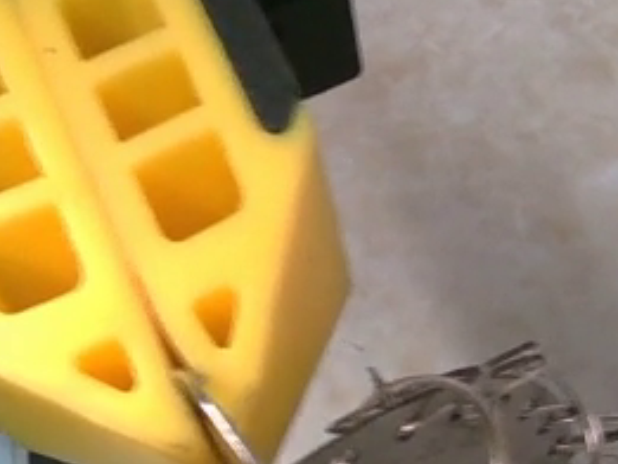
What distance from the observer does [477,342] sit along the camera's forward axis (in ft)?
1.427

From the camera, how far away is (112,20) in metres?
0.113

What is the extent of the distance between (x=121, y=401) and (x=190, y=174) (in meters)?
0.026

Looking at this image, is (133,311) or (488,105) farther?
(488,105)

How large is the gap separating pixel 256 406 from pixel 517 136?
0.447 m

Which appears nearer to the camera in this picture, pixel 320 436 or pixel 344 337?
pixel 320 436

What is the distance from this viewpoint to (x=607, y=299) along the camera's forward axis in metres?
0.439

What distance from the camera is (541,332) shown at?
1.420ft

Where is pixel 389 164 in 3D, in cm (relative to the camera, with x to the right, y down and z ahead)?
(4.6, -3.8, 52.2)

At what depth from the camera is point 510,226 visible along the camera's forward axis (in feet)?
1.571

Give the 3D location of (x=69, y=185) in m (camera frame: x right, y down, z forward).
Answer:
(-0.025, -0.005, 0.101)

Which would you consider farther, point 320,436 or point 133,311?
point 320,436

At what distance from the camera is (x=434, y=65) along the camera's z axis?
0.572 m

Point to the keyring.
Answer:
[436, 450]

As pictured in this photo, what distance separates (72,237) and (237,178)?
0.73 inches

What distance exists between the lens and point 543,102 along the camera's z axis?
0.536 m

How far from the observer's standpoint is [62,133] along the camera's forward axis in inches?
4.04

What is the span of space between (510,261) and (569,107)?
0.119 meters
